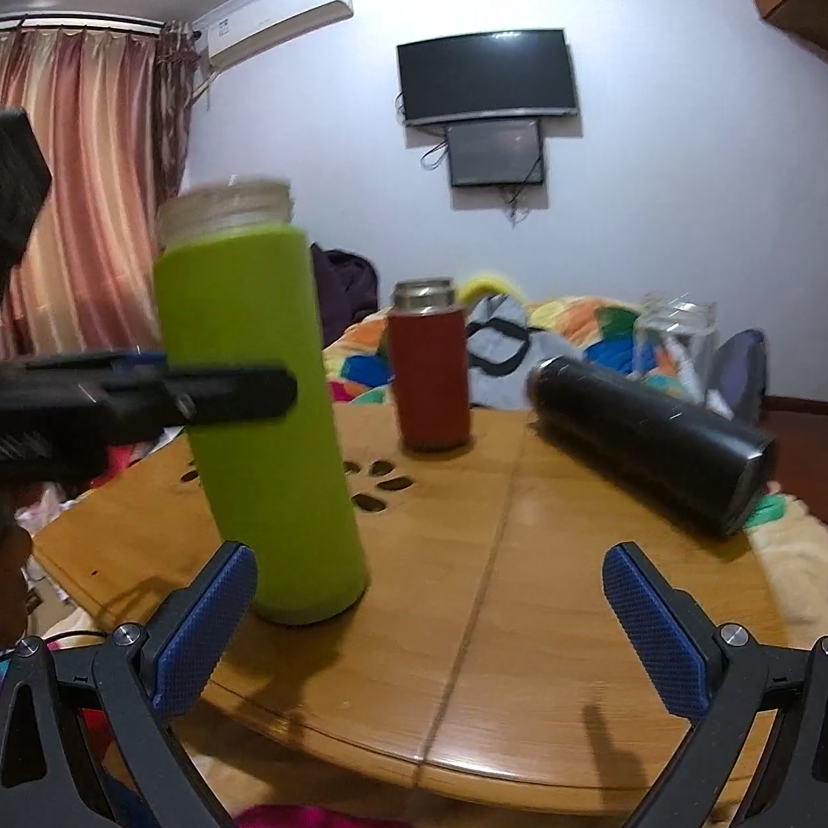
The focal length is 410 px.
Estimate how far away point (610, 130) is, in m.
1.261
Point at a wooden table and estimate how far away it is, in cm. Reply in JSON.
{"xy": [536, 576], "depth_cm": 19.3}
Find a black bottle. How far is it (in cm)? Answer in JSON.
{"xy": [648, 436], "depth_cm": 22.8}
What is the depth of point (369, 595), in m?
0.189
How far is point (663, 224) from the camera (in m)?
1.392
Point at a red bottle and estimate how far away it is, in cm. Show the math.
Pixel: (428, 369)
Edges: (423, 279), (433, 453)
Span in pixels = √((433 − 423)² + (453 − 279)²) = 174 px
Real span ≈ 13.3 cm
Depth = focal length × real span / span in pixels = 410 × 13.3 / 174 = 31.3 cm
